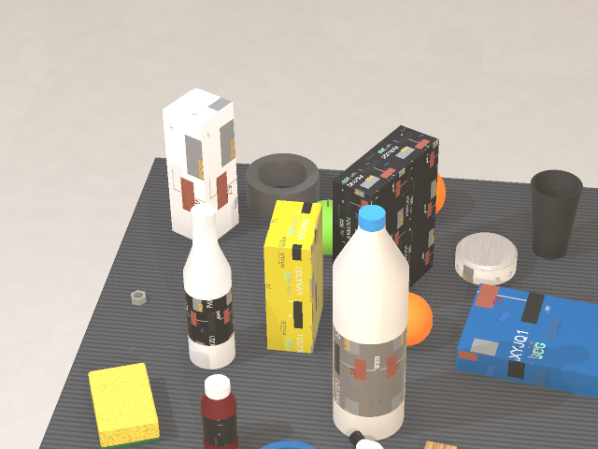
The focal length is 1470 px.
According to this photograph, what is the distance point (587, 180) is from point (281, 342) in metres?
2.051

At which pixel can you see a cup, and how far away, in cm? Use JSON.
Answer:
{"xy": [553, 211], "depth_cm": 200.8}

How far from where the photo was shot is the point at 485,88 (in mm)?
4167

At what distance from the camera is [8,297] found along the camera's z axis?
3.441 m

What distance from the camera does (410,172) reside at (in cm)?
189.6

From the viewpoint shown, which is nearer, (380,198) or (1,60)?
(380,198)

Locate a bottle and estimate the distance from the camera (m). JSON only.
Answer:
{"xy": [369, 330], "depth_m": 1.680}

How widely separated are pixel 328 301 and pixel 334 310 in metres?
0.295

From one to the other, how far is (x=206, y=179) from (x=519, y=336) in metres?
0.485

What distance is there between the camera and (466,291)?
201.3cm

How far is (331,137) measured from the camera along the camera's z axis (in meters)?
3.972

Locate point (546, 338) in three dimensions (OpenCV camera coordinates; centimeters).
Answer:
(31.6, 14.5, 187.9)

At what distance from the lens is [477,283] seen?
2.017 meters

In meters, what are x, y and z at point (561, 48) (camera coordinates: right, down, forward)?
(0.776, -0.521, 4.344)

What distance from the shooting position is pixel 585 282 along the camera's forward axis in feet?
6.645

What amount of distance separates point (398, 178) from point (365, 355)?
27.6cm

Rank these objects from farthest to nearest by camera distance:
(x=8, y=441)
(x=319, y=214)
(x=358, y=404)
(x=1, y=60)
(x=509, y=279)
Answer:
(x=1, y=60), (x=8, y=441), (x=509, y=279), (x=319, y=214), (x=358, y=404)

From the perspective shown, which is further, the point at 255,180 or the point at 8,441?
the point at 8,441

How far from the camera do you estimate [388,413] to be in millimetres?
1766
